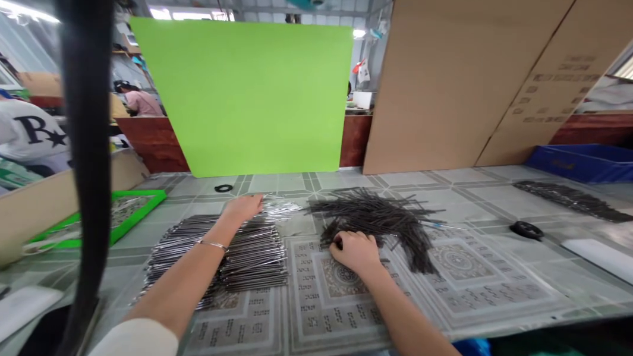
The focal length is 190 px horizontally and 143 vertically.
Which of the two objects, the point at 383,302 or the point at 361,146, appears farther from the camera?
the point at 361,146

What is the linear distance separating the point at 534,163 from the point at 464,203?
0.802 meters

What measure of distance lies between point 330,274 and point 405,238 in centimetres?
22.2

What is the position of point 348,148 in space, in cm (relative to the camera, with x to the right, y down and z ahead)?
(13.9, -16.7, 82.0)

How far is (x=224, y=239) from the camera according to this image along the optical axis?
1.058 ft

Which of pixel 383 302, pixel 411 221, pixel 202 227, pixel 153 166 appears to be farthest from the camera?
pixel 153 166

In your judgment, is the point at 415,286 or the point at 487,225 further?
the point at 487,225

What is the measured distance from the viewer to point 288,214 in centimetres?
53.7

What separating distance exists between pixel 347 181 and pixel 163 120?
28.28 inches

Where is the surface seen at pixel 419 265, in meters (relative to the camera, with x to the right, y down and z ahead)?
(0.218, 0.246, 0.389)

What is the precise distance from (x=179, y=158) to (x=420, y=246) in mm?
890

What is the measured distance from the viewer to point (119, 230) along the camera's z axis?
42.6cm

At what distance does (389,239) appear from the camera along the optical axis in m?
0.454

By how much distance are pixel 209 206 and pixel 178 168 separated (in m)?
0.348

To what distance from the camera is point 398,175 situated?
2.797 feet

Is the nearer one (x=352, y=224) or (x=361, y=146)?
(x=352, y=224)

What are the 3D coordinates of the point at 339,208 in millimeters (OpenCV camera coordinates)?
(69, 124, 558)

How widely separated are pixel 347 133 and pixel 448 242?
0.584 metres

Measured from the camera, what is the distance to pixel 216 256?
0.288 m

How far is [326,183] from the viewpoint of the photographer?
73.8 cm

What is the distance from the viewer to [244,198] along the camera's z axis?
441 millimetres

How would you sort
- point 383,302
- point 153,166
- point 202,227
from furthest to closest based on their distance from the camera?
point 153,166 > point 202,227 > point 383,302

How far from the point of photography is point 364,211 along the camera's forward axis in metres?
0.543
